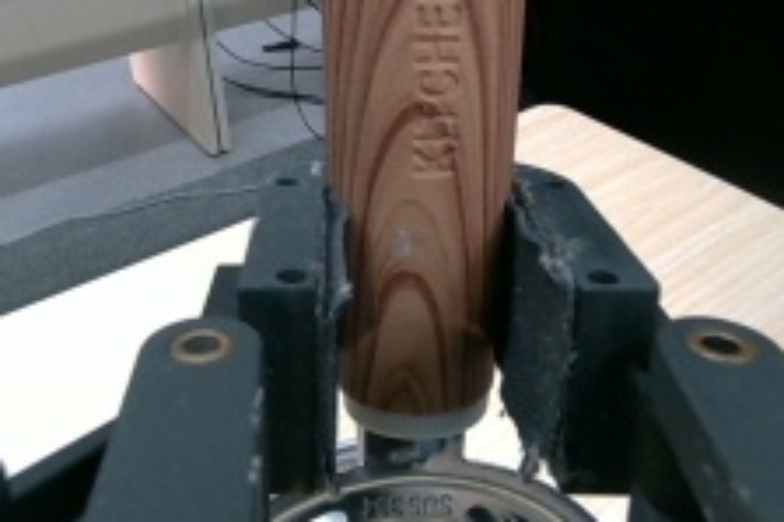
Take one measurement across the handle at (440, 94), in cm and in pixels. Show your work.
True size: about 2.3 cm
Endpoints: (327, 94), (516, 94)
Size in the image = 516 - 327 = 189 px
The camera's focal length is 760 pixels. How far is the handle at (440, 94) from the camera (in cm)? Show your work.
Depth = focal length * true size / size in the image = 760 * 2.3 / 189 = 9.2 cm
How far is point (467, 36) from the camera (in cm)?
9.1
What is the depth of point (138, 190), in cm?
218.1
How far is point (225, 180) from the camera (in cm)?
222.7
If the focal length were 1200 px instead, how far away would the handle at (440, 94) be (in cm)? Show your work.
Depth = focal length * true size / size in the image = 1200 * 2.3 / 189 = 14.6 cm
